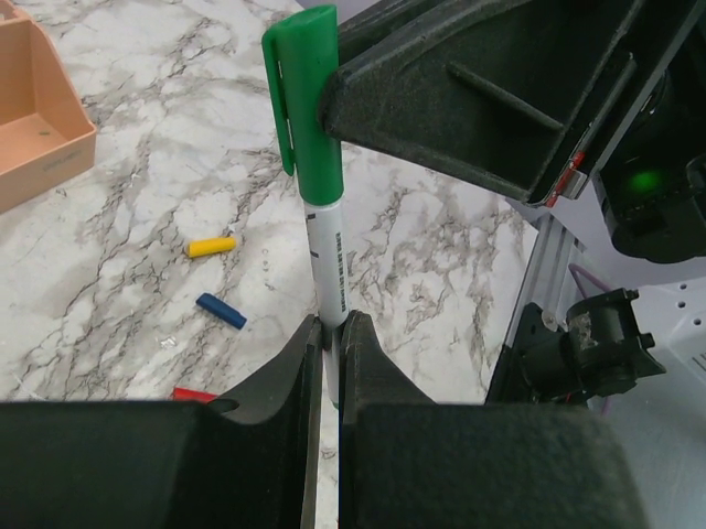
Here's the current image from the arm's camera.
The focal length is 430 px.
| the spot at pixel (514, 309) vs the spot at pixel (243, 94) farther | The spot at pixel (514, 309) |
| foreground pick, the spot at pixel (569, 259) vs the spot at pixel (76, 343) | The spot at pixel (76, 343) |
| farther item, the spot at pixel (355, 158) vs the spot at pixel (119, 83) | The spot at pixel (355, 158) |
